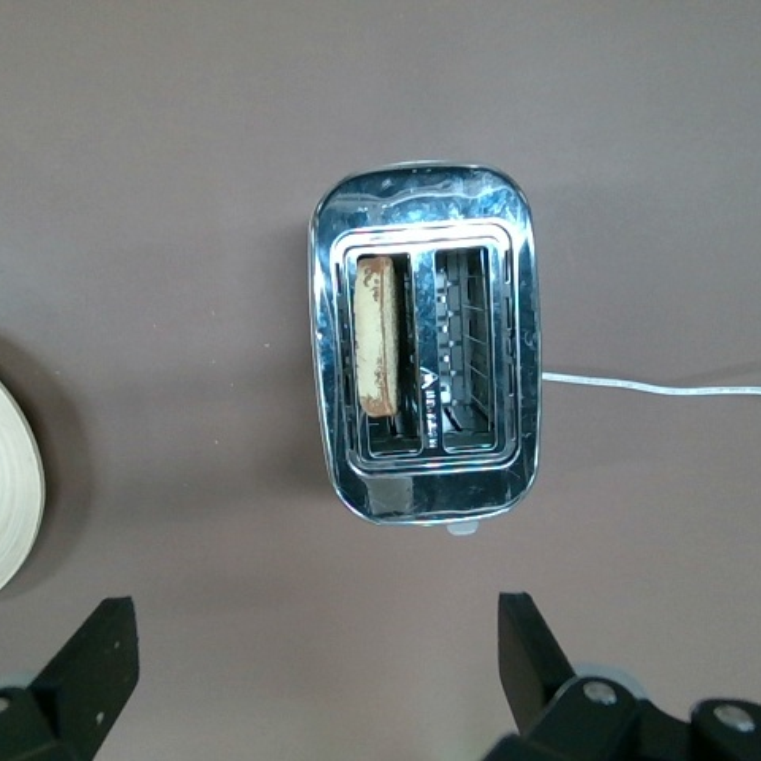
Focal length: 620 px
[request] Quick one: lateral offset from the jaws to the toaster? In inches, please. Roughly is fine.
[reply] Right: 2 inches.
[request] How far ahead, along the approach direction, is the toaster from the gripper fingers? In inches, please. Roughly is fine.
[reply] 10 inches.
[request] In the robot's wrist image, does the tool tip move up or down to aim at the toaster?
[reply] Up.
